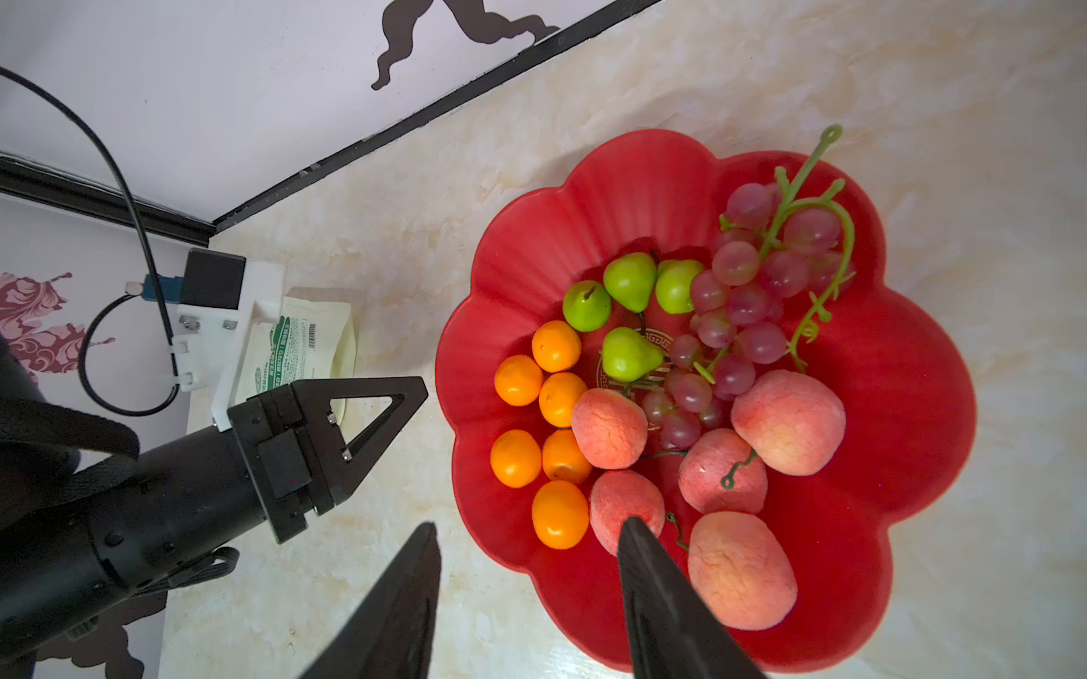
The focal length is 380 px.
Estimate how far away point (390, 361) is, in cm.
35.9
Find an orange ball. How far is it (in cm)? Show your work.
Pixel: (518, 378)
Opposite edges: (518, 355), (518, 405)
Span in the image = 405 - 355 = 50 px
Actual span ≈ 3.1 cm
Distance = focal length · actual span / span in the image = 380 · 3.1 / 50 = 23.6 cm
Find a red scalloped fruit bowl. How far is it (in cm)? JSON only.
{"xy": [643, 196], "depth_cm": 22.9}
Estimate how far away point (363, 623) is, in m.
0.064
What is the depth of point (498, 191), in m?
0.324
